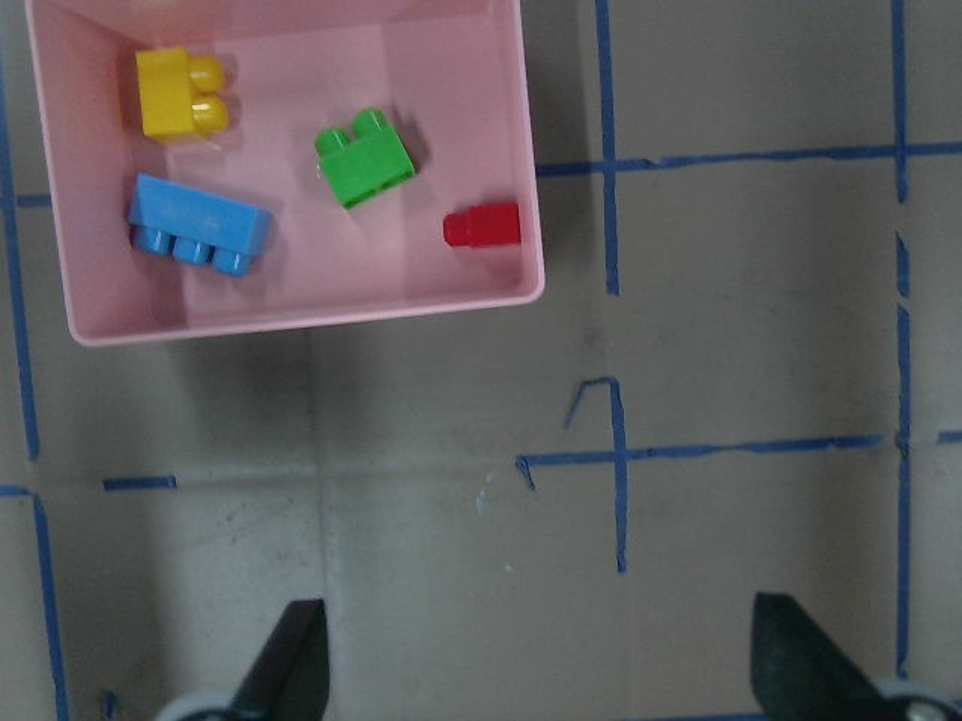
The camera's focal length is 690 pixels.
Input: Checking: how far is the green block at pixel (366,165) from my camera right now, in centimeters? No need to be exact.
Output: About 52 cm.
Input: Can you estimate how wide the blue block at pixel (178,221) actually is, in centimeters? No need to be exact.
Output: About 6 cm.
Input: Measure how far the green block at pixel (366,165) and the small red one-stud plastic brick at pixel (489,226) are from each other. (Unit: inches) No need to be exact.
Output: About 4 in.
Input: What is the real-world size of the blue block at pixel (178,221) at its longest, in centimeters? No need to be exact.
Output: About 10 cm.
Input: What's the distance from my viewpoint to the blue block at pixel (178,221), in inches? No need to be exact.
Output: About 21 in.
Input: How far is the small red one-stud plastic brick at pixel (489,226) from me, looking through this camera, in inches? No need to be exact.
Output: About 21 in.
